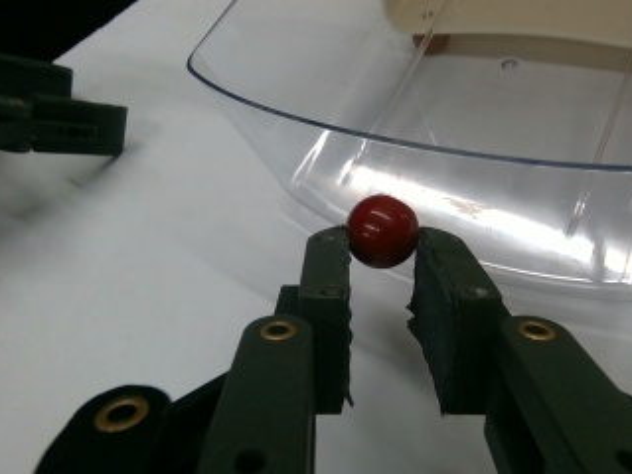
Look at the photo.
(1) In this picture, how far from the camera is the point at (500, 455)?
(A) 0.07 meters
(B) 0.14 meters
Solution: A
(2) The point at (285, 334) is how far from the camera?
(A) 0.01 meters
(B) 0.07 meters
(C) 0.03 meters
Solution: B
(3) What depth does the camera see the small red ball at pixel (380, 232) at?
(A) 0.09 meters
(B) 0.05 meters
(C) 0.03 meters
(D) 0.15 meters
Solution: A
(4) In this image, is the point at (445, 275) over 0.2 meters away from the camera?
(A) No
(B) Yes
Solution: A
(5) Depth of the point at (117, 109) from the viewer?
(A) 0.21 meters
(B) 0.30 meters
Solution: A
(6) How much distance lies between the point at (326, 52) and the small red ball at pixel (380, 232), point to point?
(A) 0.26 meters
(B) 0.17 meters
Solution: B
